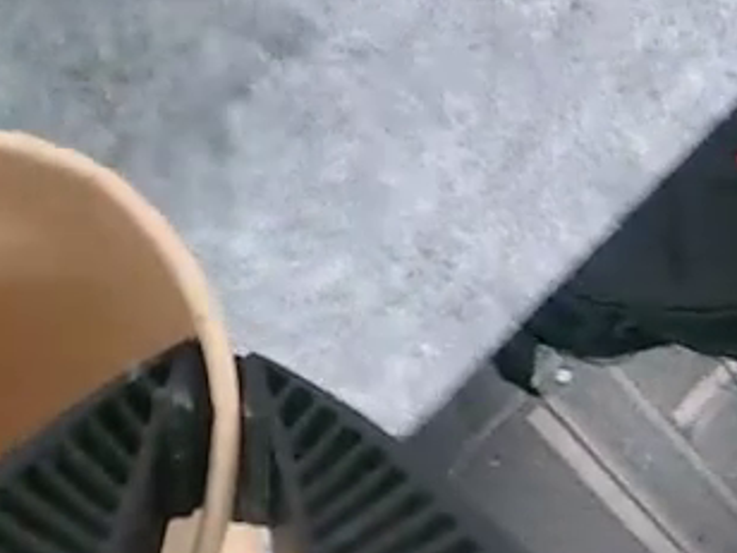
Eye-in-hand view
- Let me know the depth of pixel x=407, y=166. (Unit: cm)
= 28.9
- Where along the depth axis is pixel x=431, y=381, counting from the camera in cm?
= 30.4
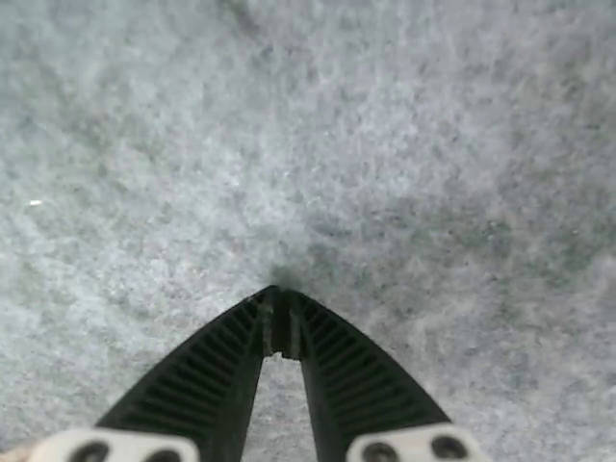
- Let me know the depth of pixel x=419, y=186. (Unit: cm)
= 10.9
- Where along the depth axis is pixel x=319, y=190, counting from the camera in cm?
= 11.0
